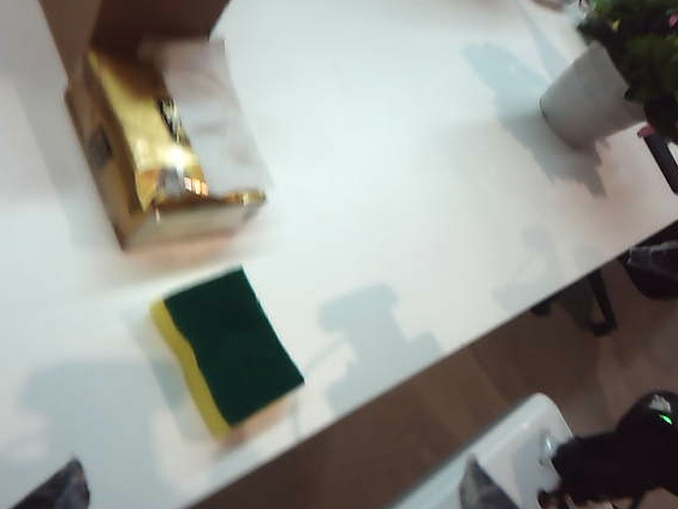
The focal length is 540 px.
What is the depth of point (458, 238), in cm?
63.9
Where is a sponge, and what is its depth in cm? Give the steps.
Position in the image: (230, 348)
Edges: (191, 287), (259, 409)
Span in the image = sqrt((259 - 191)**2 + (409 - 287)**2) = 140 px
True span ~ 9.5 cm
Distance from the camera = focal length * true span / span in the image = 540 * 9.5 / 140 = 36.6 cm
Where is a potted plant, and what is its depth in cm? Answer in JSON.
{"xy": [586, 92], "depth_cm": 86.4}
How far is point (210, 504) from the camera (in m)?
1.12
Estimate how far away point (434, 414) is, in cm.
157.1
